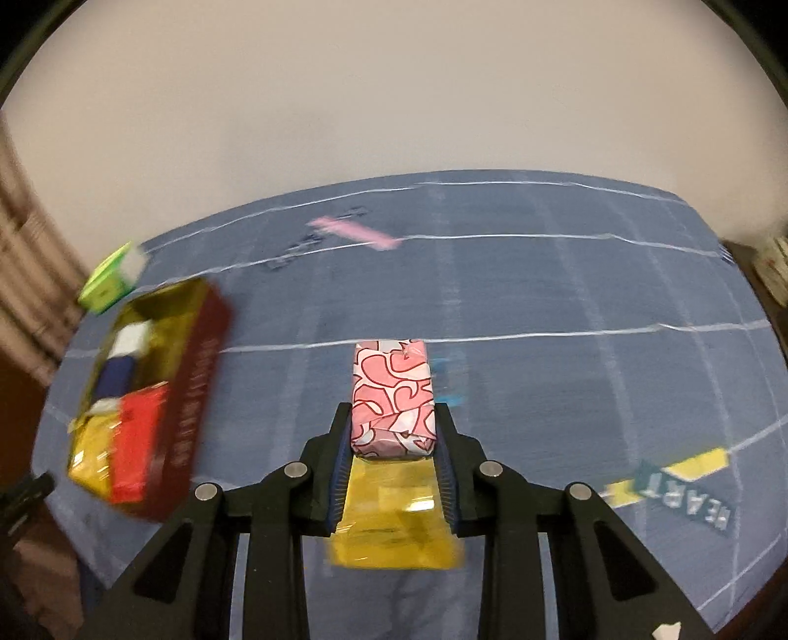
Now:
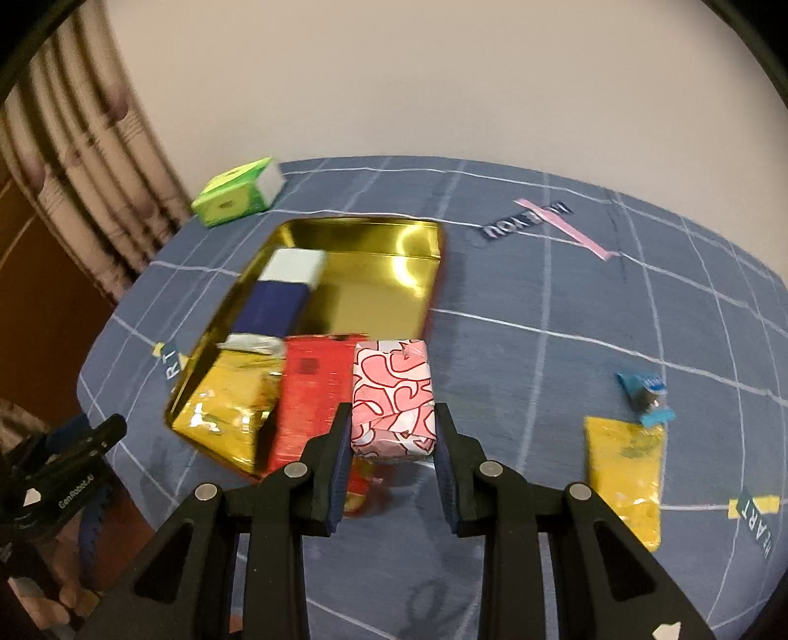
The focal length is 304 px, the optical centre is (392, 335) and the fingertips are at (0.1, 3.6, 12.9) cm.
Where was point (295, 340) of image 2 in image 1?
[125, 398]
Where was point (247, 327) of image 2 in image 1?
[102, 395]
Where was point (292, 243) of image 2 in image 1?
[134, 320]
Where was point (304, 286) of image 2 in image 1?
[132, 355]
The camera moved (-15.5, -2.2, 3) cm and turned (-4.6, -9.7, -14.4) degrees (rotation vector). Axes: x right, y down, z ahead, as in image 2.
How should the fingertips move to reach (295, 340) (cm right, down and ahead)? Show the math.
In image 1: (125, 398)
Lens distortion: too large to triangulate
Estimated depth ≈ 22.0 cm
Right of the camera ≈ -7.3 cm
Down from the camera ≈ 0.4 cm
From the fingertips = (right, down, depth) - fingertips = (-7.3, 0.4, 22.0) - (0.1, 3.6, 12.9) = (-7.4, -3.2, 9.1) cm
Between the fingers? no
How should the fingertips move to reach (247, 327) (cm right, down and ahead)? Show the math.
In image 1: (102, 395)
Lens distortion: too large to triangulate
Estimated depth ≈ 22.8 cm
Right of the camera ≈ -11.8 cm
Down from the camera ≈ -0.7 cm
From the fingertips = (right, down, depth) - fingertips = (-11.8, -0.7, 22.8) - (0.1, 3.6, 12.9) = (-11.9, -4.3, 9.9) cm
Between the fingers? no
